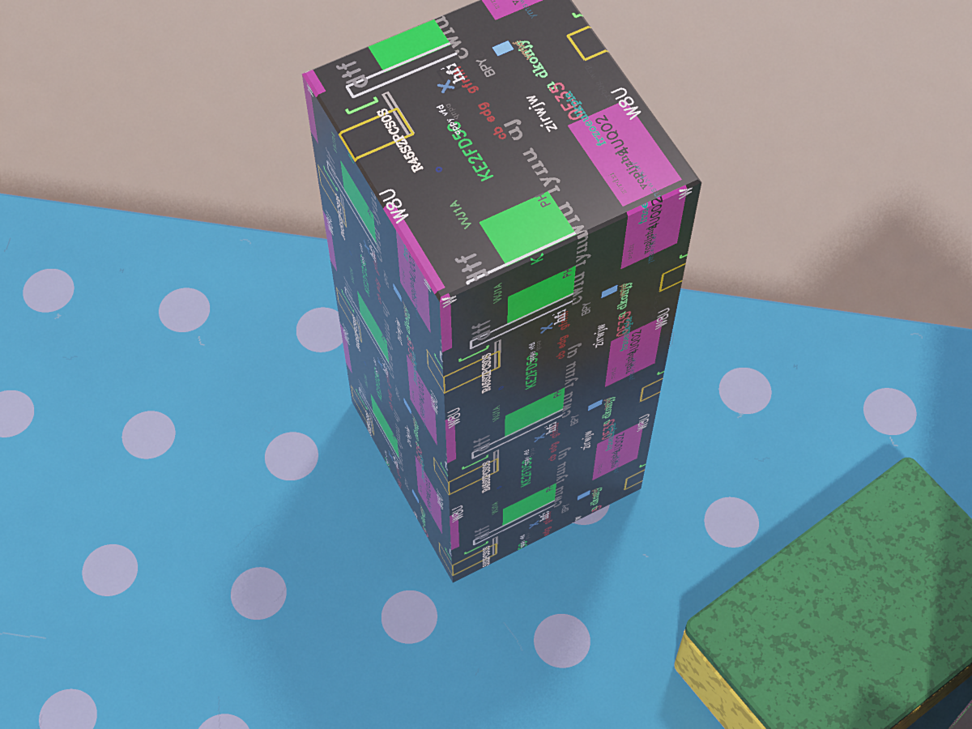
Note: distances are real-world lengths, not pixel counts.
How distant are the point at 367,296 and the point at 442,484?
6.1 cm

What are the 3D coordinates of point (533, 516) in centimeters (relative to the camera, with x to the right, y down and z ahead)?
(1.5, 4.8, 53.9)

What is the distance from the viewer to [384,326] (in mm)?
469

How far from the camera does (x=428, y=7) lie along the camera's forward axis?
1.00 metres

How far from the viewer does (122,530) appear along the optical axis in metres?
0.56

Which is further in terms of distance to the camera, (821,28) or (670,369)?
(821,28)

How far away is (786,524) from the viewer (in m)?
0.56

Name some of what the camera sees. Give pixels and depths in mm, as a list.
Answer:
- box (500, 266): 397 mm

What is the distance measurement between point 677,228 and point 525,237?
44 millimetres

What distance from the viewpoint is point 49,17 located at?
1.06 m

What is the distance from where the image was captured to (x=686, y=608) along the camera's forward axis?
1.802 ft

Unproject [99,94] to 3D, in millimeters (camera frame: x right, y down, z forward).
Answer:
(-257, -180, 1129)

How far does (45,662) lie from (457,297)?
0.23 meters

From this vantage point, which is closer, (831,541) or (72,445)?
(831,541)

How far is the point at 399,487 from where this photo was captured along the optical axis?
1.863 ft

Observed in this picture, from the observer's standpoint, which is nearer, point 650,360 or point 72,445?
point 650,360

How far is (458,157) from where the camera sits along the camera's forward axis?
41.2 centimetres

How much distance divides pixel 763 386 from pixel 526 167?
0.20 metres
